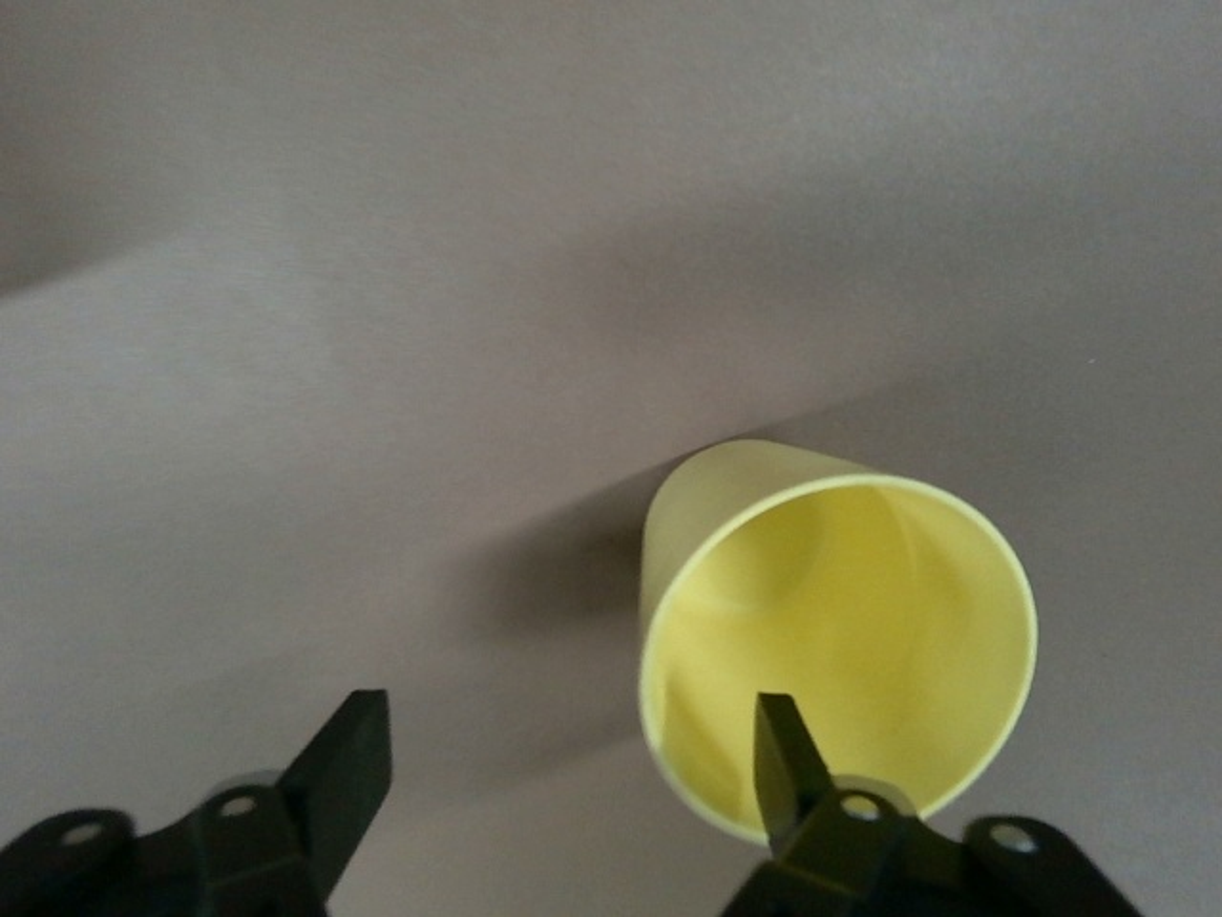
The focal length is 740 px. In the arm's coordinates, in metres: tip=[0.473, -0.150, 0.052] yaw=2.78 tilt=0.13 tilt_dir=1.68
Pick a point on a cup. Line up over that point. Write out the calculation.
Cup: pixel (846, 587)
Where the gripper would land: (570, 629)
Gap right in the image: about 0.078 m
Gap up in the image: about 0.018 m
Image right, in the arm's axes = (cos(yaw), sin(yaw)) = (cos(2.78), sin(2.78)) = (-0.935, 0.354)
Image up, in the arm's axes = (-sin(yaw), cos(yaw)) = (-0.354, -0.935)
Move = gap right * image right + gap up * image up = 0.078 * (-0.935, 0.354) + 0.018 * (-0.354, -0.935) = (-0.079, 0.011) m
Goal = tip + move = (0.473, -0.150) + (-0.079, 0.011) = (0.394, -0.139) m
Length of the move = sqrt((-0.079)^2 + 0.011^2) = 0.080 m
Lined up before the move (within 0.02 m)? 0.080 >= 0.02, so no
